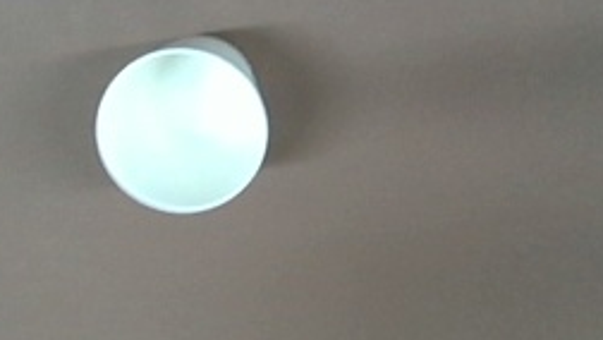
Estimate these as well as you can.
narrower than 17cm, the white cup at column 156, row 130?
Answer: yes
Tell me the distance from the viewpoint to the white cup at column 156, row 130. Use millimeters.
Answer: 437mm
